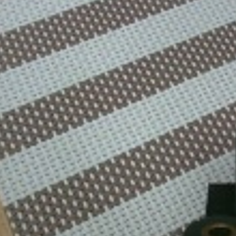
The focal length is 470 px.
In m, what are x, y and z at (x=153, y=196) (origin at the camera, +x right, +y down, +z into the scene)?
(0.009, 0.018, 0.111)

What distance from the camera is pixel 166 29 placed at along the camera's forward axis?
0.130m

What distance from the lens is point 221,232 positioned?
68mm

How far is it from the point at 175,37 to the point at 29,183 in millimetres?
53

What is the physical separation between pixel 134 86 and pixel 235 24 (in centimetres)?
3.4

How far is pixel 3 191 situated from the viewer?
0.382 feet

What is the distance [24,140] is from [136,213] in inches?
1.29

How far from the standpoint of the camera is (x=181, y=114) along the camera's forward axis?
0.119m

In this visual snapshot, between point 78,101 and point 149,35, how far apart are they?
26 millimetres

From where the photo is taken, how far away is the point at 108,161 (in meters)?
0.116

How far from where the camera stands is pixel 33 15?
0.449 ft

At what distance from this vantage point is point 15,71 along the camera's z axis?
0.130 meters

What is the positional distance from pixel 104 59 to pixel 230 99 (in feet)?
0.115

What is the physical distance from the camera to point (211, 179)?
0.361ft

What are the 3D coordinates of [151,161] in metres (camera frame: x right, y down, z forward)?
(0.008, 0.011, 0.114)

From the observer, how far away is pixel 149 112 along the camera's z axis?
0.120 meters

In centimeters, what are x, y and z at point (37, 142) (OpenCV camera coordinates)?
(-1.8, 0.6, 12.1)

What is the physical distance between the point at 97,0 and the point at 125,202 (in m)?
0.059
